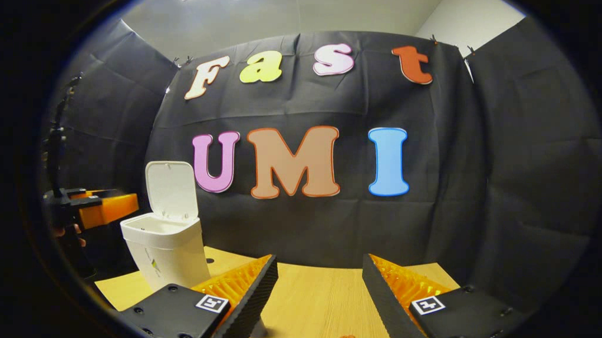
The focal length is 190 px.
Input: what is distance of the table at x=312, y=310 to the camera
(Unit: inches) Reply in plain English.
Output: I'd say 15.5 inches.
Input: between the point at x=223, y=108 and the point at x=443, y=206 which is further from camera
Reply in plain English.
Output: The point at x=223, y=108 lies farther out.
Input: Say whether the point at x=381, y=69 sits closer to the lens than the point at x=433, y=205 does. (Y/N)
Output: N
